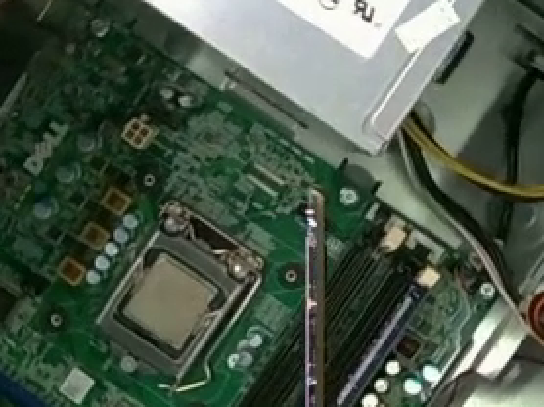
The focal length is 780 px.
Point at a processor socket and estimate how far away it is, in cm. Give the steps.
Pixel: (194, 278)
Edge pixels: (142, 361), (222, 231)
Apparent size = sqrt((222 - 142)^2 + (361 - 231)^2) = 153 px
Real size ≈ 6.7 cm
Depth = focal length * real size / apparent size = 780 * 6.7 / 153 = 34.2 cm
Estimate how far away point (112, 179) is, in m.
0.342
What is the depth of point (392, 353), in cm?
33.5
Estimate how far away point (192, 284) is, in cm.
33.6
